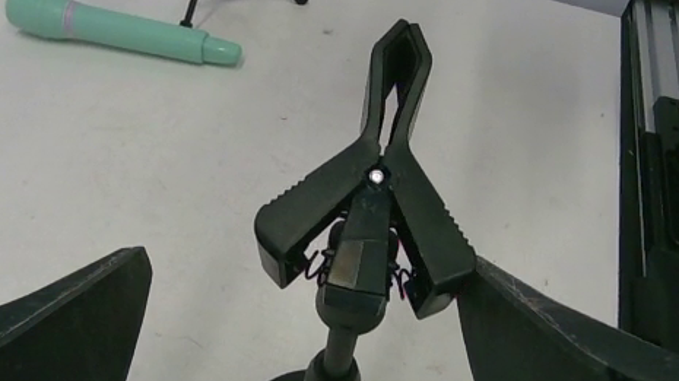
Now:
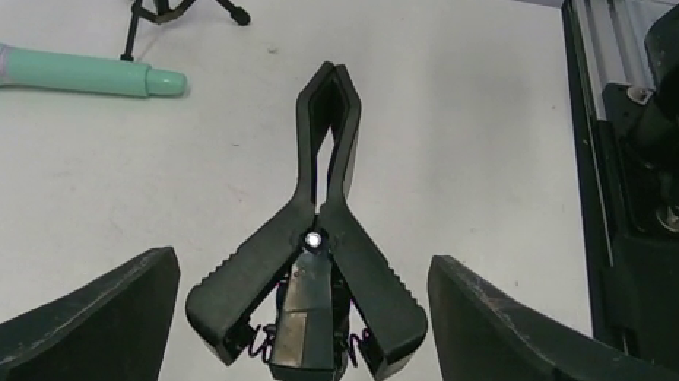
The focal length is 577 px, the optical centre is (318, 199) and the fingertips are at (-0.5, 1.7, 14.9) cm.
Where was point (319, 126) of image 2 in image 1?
[388, 77]
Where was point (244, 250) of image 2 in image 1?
[311, 179]
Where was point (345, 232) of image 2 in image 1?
[406, 173]
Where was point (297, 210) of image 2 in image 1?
[363, 148]
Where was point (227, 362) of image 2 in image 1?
[281, 285]
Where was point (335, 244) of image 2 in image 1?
[396, 182]
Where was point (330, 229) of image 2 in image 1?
[393, 169]
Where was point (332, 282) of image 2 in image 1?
[390, 217]
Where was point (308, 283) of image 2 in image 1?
[368, 215]
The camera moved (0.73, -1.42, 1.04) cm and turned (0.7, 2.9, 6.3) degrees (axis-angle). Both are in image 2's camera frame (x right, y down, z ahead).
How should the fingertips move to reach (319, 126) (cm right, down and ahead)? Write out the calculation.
Same point in image 1: (388, 77)
Lens distortion: small
With the camera's turn undone = (388, 77) rotated by (-0.7, -2.9, -6.3) degrees = (345, 80)
Shift in y = 80 - 126 = -46 px
Pixels from centre = 80 - 199 = -119 px
Depth = (focal length * move down - pixels from centre * move ahead) / shift = (577 * (-1.42) - (-119) * 1.04) / (-46) = (-819.34 - (-123.76)) / (-46) = -695.58 / (-46) = 15.1 cm
Right of the camera = (x - centre x) * depth / focal length = (319 - 318) * 15.1 / 577 = 0.0 cm
Down from the camera = (y - centre y) * depth / focal length = (126 - 199) * 15.1 / 577 = -1.9 cm
From the fingertips = (right, down, depth) - fingertips = (0.0, -1.9, 15.1) - (-0.5, 1.7, 14.9) = (0.5, -3.6, 0.2) cm
Between the fingers? no
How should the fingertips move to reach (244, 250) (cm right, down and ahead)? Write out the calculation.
Same point in image 1: (311, 179)
Lens distortion: small
With the camera's turn undone = (311, 179) rotated by (-0.7, -2.9, -6.3) degrees = (280, 189)
Shift in y = 189 - 250 = -61 px
Pixels from centre = 189 - 199 = -10 px
Depth = (focal length * move down - pixels from centre * move ahead) / shift = (577 * (-1.42) - (-10) * 1.04) / (-61) = (-819.34 - (-10.4)) / (-61) = -808.94 / (-61) = 13.3 cm
Right of the camera = (x - centre x) * depth / focal length = (244 - 318) * 13.3 / 577 = -1.7 cm
Down from the camera = (y - centre y) * depth / focal length = (250 - 199) * 13.3 / 577 = 1.2 cm
From the fingertips = (right, down, depth) - fingertips = (-1.7, 1.2, 13.3) - (-0.5, 1.7, 14.9) = (-1.2, -0.5, -1.6) cm
Between the fingers? maybe
